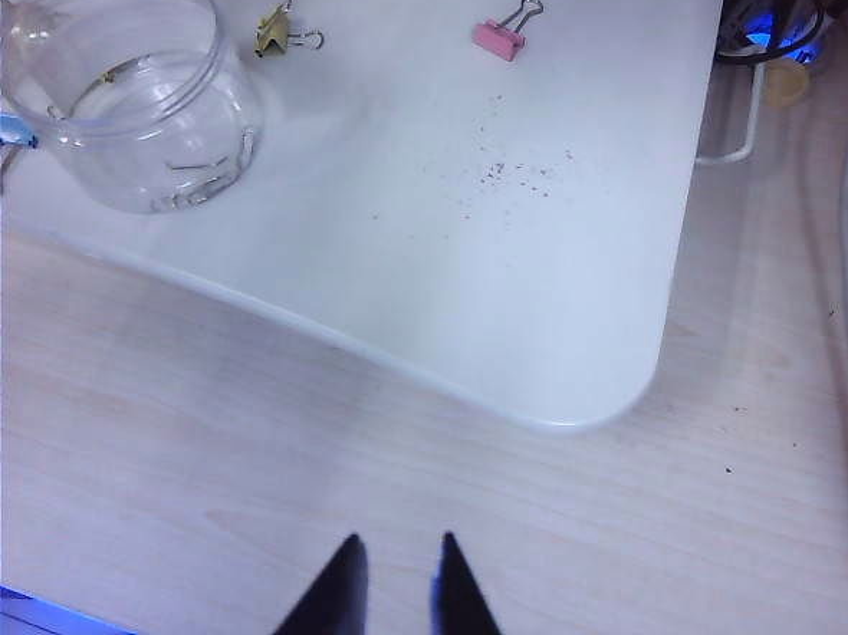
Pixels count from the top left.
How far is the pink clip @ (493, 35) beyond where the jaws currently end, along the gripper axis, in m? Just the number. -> 0.325
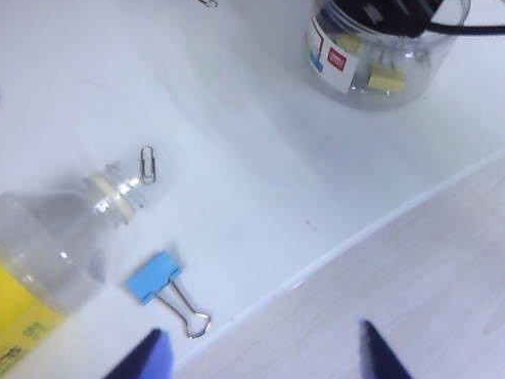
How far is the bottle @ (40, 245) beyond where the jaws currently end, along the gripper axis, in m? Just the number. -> 0.096
